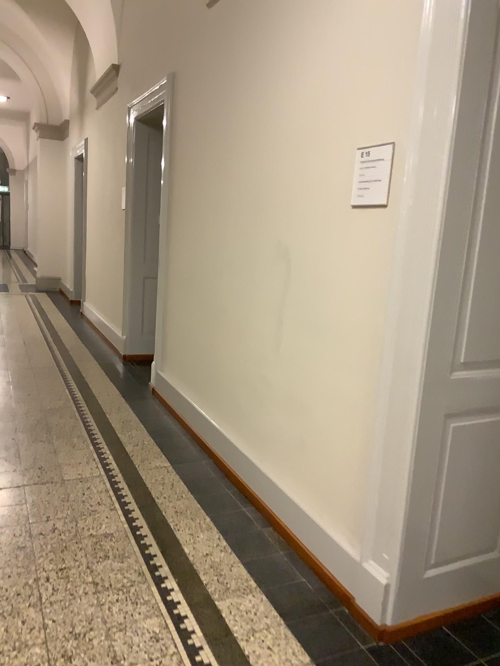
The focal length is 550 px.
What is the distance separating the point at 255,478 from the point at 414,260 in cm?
154

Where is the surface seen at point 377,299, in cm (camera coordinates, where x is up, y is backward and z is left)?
(10, -203, -47)

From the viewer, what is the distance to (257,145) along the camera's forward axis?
288 centimetres

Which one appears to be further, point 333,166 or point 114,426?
point 114,426

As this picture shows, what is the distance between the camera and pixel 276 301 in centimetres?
272

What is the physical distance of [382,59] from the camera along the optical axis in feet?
6.49

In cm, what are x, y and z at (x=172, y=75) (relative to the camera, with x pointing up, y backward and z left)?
(197, -435, 61)

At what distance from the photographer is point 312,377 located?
2422 mm

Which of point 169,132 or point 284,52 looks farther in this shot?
point 169,132

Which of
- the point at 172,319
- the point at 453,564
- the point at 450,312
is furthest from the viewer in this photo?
the point at 172,319

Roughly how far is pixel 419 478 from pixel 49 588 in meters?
1.45

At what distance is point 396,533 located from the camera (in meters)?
1.90

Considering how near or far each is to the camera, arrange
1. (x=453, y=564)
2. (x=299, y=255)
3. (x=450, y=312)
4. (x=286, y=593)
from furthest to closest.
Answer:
(x=299, y=255)
(x=286, y=593)
(x=453, y=564)
(x=450, y=312)

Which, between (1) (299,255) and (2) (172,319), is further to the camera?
(2) (172,319)

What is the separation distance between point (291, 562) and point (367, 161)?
168cm

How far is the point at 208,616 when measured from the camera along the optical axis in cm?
203

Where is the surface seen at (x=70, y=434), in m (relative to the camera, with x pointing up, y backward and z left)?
(-0.72, -3.65, 1.18)

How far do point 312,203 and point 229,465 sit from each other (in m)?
1.61

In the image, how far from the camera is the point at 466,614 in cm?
209

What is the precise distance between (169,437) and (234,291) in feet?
3.85

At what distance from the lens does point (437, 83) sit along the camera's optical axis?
1700 millimetres

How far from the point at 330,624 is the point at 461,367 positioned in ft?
3.48

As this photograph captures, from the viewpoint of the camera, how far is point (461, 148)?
1694 millimetres
